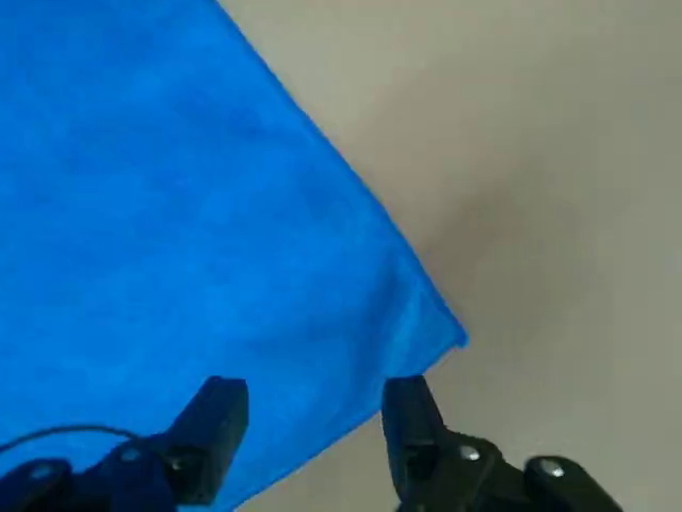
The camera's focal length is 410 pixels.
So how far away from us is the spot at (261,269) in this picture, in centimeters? 21.7
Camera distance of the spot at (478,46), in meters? 0.199
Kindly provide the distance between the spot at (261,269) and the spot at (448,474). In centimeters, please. 14.9
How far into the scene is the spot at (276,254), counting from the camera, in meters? 0.215
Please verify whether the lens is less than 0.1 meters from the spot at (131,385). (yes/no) no
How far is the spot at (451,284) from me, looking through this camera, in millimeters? 227
